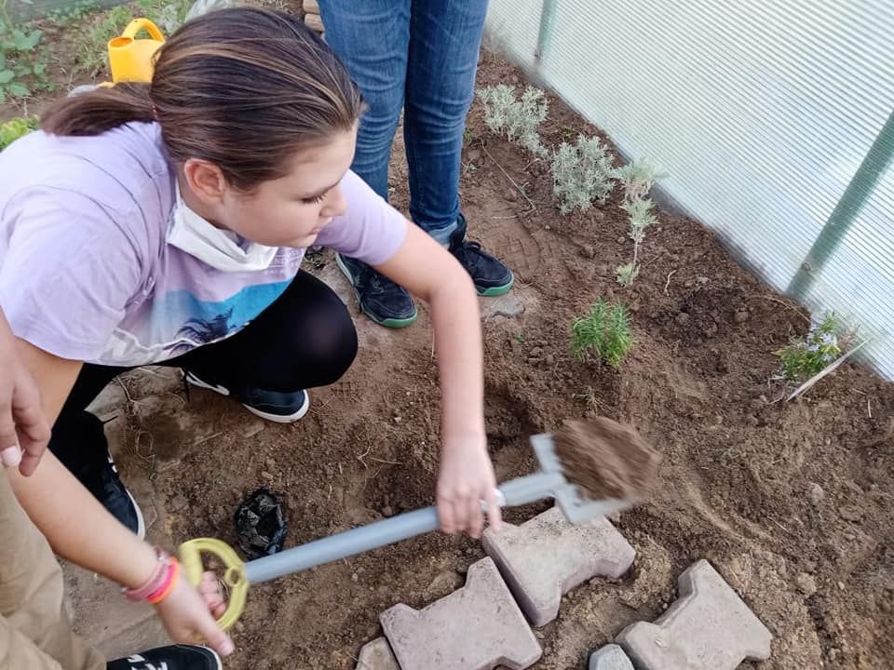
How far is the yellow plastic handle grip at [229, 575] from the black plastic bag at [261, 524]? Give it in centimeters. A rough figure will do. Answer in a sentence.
Measured in 3D, the distance from the yellow plastic handle grip at [229, 575] to the black plastic bag at [261, 524] is 40 cm.
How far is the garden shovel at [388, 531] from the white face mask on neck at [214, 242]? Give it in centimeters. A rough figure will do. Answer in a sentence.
Measured in 3D, the distance from the garden shovel at [388, 531] to the white face mask on neck at [214, 242] is 45 cm.
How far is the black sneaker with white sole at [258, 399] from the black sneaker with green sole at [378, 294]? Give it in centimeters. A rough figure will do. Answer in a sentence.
Measured in 3D, the distance from the black sneaker with white sole at [258, 399] to the black sneaker with green sole at [378, 294] is 36 cm.
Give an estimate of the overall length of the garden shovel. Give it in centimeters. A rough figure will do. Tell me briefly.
The estimated length of the garden shovel is 61 cm.
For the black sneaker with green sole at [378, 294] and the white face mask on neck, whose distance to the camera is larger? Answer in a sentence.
Checking the black sneaker with green sole at [378, 294] against the white face mask on neck, the farther from the camera turns out to be the black sneaker with green sole.
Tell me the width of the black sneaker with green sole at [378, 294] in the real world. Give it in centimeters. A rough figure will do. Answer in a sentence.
Edge to edge, the black sneaker with green sole at [378, 294] spans 9 cm.
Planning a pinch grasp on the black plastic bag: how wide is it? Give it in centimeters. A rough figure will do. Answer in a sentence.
To grasp the black plastic bag, the gripper must open about 9 cm.
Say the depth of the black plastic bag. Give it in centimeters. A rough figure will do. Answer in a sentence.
Seen from the camera, the black plastic bag lies at a depth of 162 cm.
